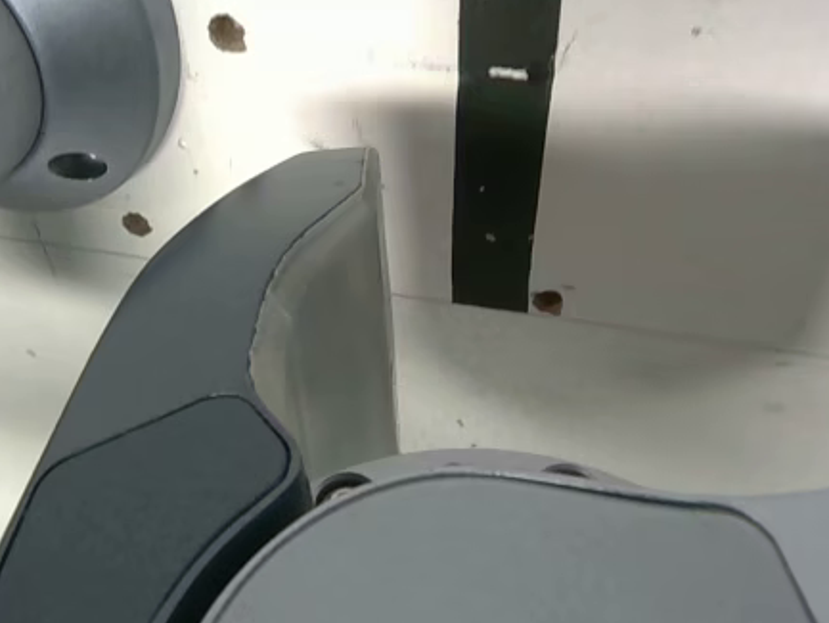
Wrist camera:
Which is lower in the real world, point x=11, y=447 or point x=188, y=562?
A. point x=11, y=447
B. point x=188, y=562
A.
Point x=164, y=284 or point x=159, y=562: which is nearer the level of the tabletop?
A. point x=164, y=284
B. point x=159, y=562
A.
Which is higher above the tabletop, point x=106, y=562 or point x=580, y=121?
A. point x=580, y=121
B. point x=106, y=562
B.
